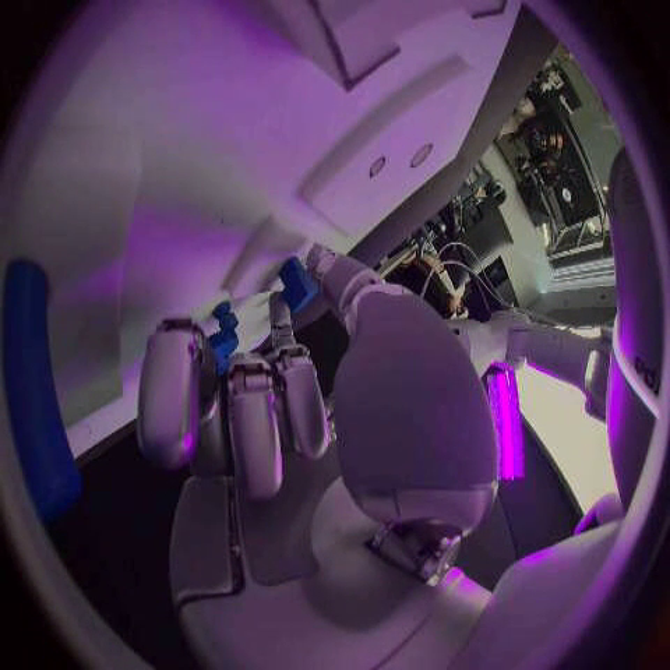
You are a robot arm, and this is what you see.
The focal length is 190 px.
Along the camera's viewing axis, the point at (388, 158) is 9.0 cm out.
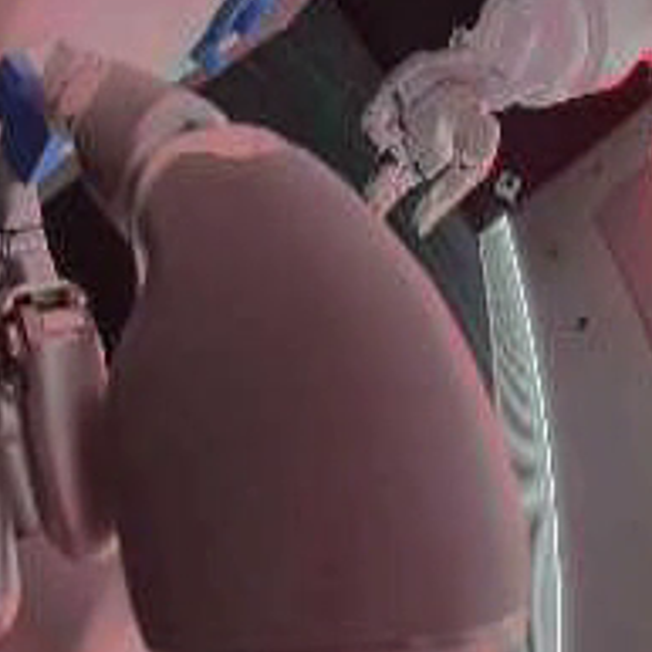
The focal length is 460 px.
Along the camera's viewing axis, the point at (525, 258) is 253.9 cm out.
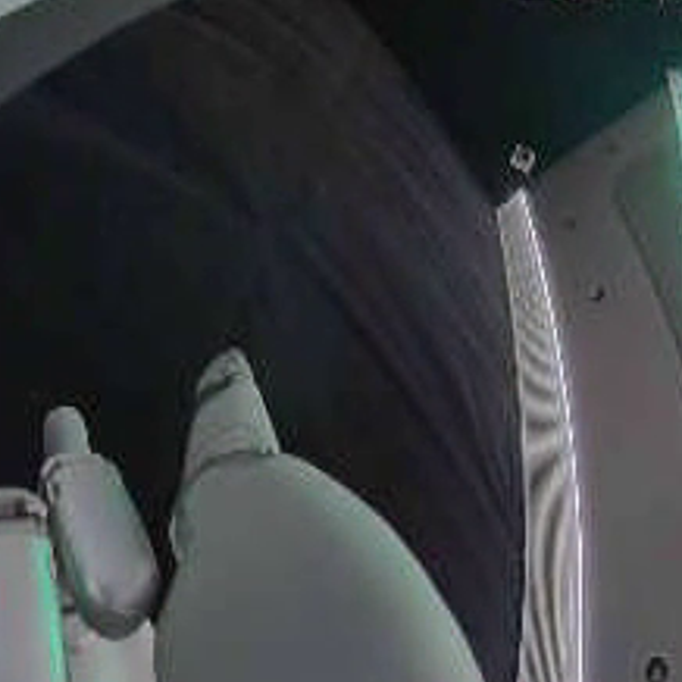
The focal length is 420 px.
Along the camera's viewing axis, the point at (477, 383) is 152.6 cm out.
